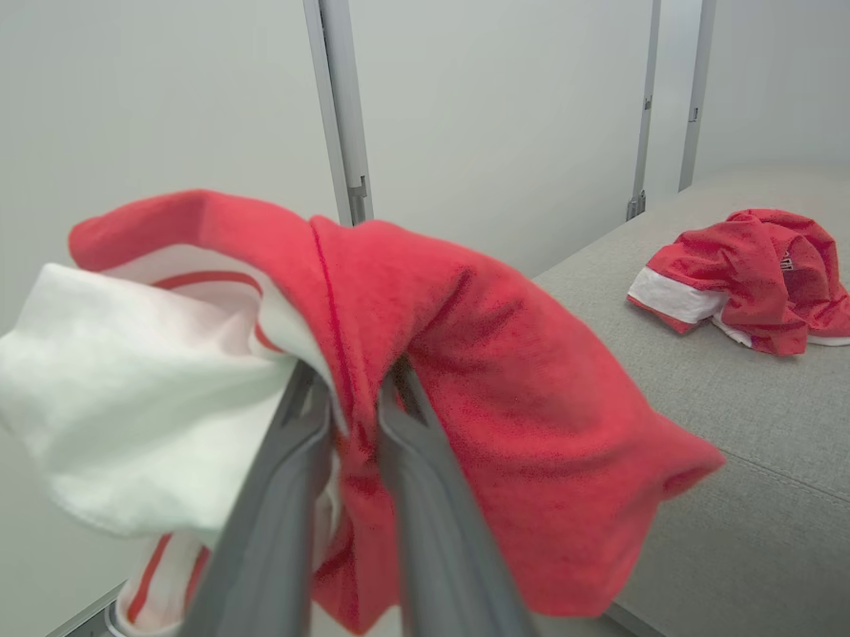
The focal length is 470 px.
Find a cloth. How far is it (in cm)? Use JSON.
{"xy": [744, 274], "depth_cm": 41.2}
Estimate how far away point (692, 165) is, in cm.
144.8
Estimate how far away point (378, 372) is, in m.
0.087
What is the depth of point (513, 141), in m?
0.990
